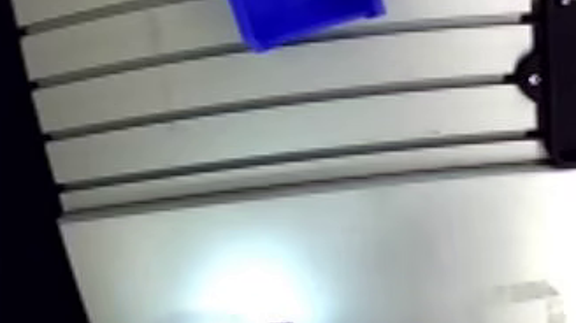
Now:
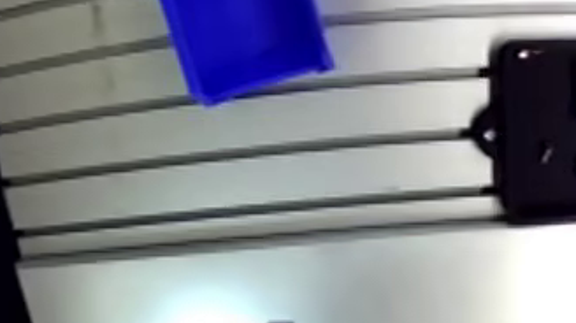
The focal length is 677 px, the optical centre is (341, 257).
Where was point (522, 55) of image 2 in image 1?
[564, 2]
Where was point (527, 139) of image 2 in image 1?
[571, 83]
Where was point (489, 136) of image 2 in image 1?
[533, 80]
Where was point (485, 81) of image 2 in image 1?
[529, 28]
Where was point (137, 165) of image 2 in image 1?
[182, 115]
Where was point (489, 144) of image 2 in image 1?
[533, 89]
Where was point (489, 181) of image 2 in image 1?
[533, 125]
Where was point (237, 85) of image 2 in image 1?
[286, 31]
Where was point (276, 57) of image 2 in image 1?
[323, 3]
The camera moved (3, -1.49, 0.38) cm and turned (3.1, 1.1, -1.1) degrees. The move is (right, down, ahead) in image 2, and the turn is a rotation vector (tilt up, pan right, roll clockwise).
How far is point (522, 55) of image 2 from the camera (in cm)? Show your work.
Same point in image 1: (564, 2)
Lens distortion: too large to triangulate
Depth by eye ≈ 50.1 cm
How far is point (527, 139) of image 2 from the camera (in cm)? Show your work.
Same point in image 1: (571, 83)
Lens distortion: too large to triangulate
Depth by eye ≈ 53.0 cm
